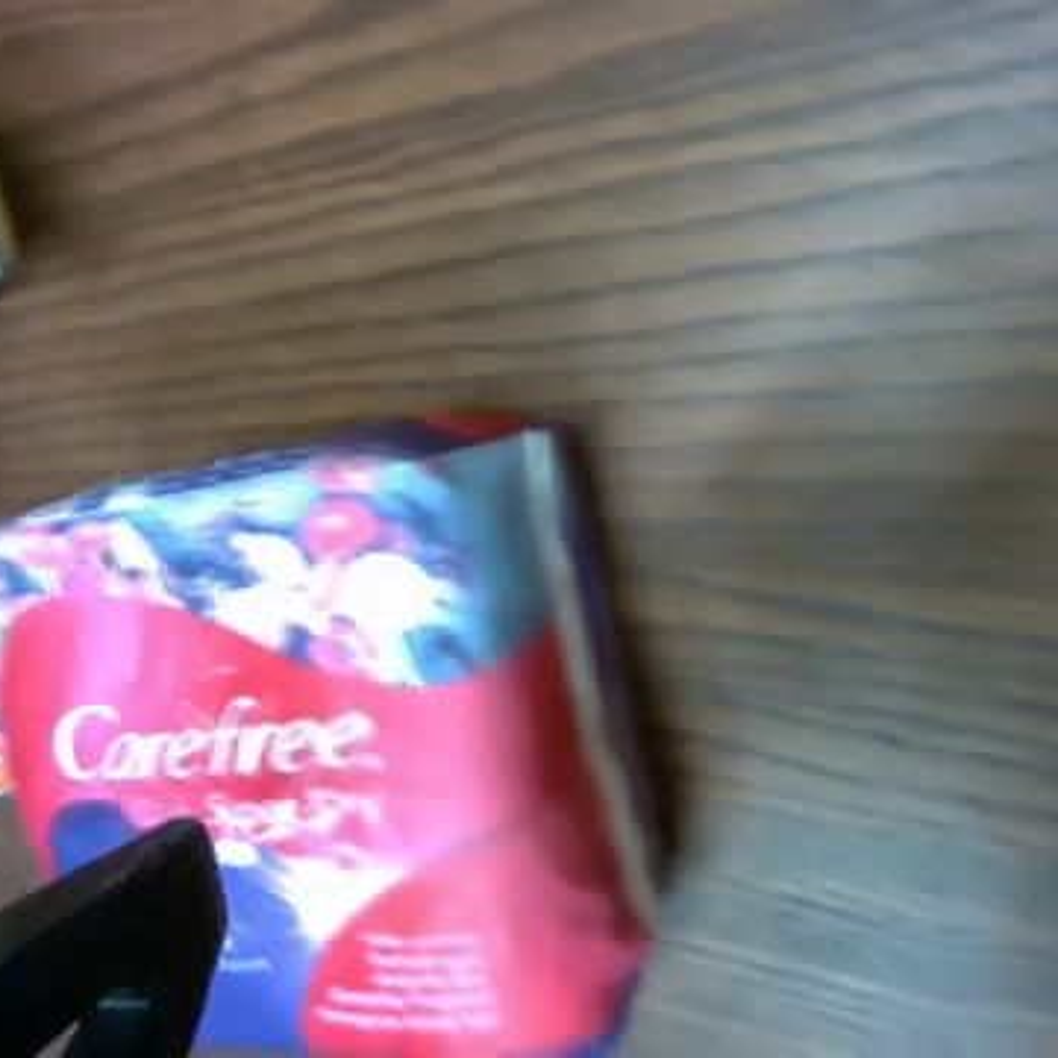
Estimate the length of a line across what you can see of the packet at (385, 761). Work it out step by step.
Actual size ~ 12.6 cm
Opposite edges: (31, 839), (620, 711)
Size in pixels = sqrt((620 - 31)**2 + (839 - 711)**2) = 603 px
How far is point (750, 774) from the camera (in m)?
0.206
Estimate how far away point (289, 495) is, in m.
0.159
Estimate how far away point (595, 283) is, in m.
0.193
